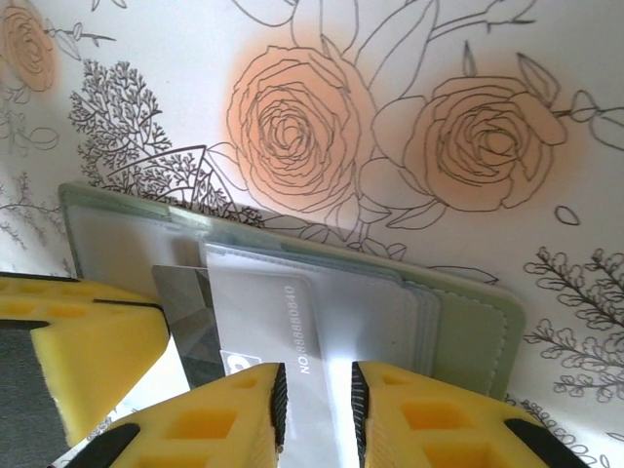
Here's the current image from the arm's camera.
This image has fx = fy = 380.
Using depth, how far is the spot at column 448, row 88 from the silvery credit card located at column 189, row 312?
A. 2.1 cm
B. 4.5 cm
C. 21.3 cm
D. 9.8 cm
D
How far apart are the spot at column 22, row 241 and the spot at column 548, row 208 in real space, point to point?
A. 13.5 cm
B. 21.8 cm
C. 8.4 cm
B
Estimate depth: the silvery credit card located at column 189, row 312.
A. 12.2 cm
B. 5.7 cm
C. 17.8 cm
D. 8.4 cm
A
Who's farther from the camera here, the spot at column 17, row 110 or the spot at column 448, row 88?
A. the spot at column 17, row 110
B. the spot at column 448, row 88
A
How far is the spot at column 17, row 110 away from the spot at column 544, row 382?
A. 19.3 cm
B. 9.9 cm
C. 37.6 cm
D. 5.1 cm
A
